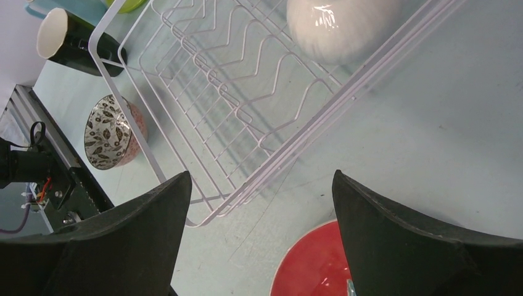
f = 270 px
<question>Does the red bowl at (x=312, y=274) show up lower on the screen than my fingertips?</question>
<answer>yes</answer>
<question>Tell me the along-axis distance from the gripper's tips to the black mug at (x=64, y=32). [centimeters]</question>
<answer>approx. 30.3 cm</answer>
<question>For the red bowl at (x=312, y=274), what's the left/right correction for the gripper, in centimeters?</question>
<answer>right by 5.3 cm</answer>
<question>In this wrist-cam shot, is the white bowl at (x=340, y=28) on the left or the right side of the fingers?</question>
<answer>right</answer>
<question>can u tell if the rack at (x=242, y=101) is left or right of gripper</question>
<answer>left</answer>
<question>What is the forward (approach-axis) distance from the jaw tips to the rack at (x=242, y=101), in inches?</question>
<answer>approx. 7.9 in</answer>
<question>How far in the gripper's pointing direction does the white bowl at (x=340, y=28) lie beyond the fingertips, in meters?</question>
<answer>approx. 0.149 m</answer>
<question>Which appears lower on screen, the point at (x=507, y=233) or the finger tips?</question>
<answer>the point at (x=507, y=233)</answer>
